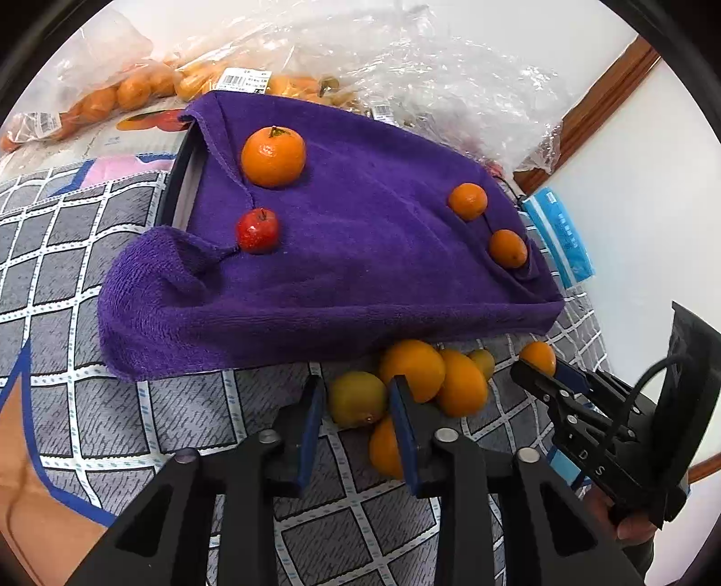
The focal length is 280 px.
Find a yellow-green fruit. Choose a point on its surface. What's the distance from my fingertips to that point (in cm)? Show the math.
Where the fingertips would meet: at (355, 385), depth ≈ 13.1 cm
Yellow-green fruit: at (356, 395), depth ≈ 11.5 cm
Ahead = object depth - fingertip depth = 11.5 - 13.1 = -1.6 cm
Right of the fingertips ≈ 0.1 cm
Down from the fingertips ≈ 0.0 cm
Distance = sqrt(ahead^2 + right^2 + down^2) = sqrt((-1.6)^2 + 0.1^2 + 0.0^2) = 1.6 cm
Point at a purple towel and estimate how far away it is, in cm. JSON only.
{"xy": [374, 263], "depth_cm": 17.3}
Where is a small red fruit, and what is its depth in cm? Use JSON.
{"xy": [259, 228], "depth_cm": 12.7}
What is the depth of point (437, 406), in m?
0.143
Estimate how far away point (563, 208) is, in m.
0.321
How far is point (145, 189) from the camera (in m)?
0.122
